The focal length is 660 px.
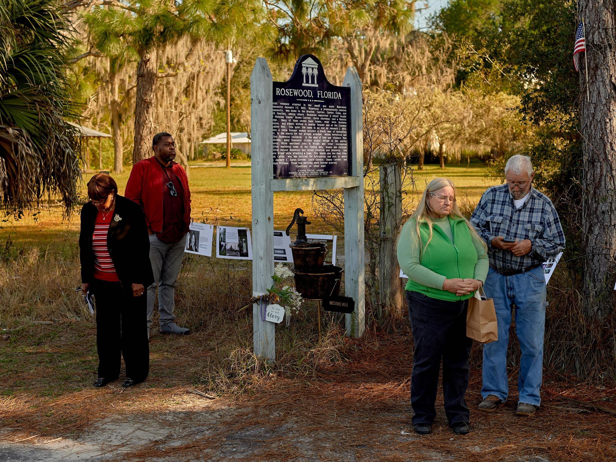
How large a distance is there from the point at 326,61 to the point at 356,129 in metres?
30.6

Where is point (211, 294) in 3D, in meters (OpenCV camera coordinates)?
(-1.08, 0.71, 7.41)

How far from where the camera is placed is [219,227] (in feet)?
23.9

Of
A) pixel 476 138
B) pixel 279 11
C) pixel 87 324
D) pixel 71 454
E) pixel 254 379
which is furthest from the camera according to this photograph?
pixel 476 138

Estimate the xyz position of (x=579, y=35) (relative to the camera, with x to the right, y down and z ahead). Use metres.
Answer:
(2.27, -1.63, 5.52)

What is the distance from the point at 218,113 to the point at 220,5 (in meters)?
52.9

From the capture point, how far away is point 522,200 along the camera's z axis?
4.45 m

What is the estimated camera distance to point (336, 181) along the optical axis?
577 cm

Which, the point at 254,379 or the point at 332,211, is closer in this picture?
the point at 254,379

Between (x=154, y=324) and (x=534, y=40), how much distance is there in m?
6.89

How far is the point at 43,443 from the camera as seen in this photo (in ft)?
13.5

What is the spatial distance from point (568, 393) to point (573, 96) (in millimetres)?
3934

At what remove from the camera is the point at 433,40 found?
47.7m

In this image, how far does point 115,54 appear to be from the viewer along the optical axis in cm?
1620

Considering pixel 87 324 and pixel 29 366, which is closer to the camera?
pixel 29 366

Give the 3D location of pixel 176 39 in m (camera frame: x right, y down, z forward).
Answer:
(-3.07, -4.48, 15.51)

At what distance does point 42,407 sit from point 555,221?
3831 mm

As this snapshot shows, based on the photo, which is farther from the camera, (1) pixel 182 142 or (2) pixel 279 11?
(1) pixel 182 142

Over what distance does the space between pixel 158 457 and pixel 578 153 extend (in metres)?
5.71

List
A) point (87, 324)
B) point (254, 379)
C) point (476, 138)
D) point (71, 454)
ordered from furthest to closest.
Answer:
1. point (476, 138)
2. point (87, 324)
3. point (254, 379)
4. point (71, 454)

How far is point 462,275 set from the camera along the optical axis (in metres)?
3.99

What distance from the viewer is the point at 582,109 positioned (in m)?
5.52

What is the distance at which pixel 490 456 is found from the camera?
3.81m
